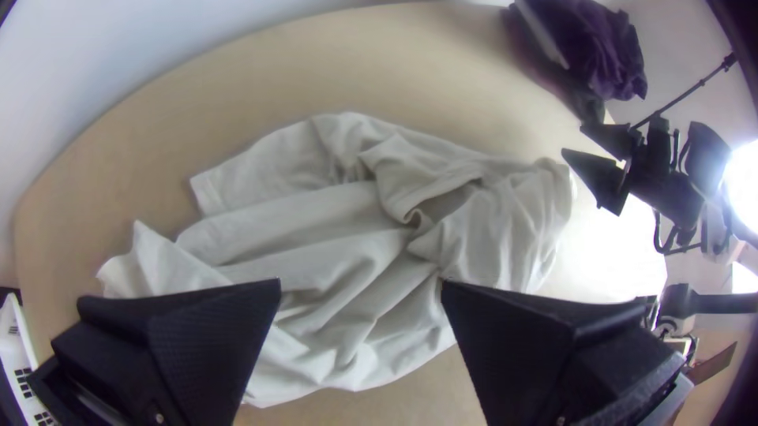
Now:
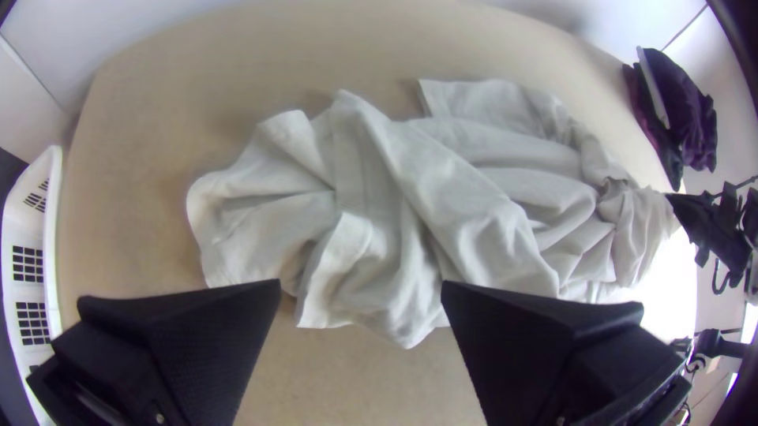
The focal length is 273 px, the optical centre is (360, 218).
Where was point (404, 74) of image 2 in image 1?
[181, 175]
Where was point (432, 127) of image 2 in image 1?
[195, 235]
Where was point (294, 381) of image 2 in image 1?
out of view
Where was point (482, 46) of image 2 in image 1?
[266, 89]
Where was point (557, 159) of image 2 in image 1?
[348, 205]
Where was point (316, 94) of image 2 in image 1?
[125, 227]
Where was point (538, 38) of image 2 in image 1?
[354, 32]
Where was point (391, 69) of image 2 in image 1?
[171, 175]
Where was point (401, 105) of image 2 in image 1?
[180, 213]
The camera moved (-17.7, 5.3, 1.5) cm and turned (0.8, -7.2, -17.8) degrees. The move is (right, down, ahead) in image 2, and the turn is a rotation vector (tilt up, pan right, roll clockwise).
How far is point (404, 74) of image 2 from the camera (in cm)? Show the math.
In image 1: (181, 175)
Lens distortion: too large to triangulate
Depth by eye ≈ 24.4 cm
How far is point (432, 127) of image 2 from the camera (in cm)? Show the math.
In image 1: (195, 235)
Lens distortion: too large to triangulate
Depth by eye ≈ 21.3 cm
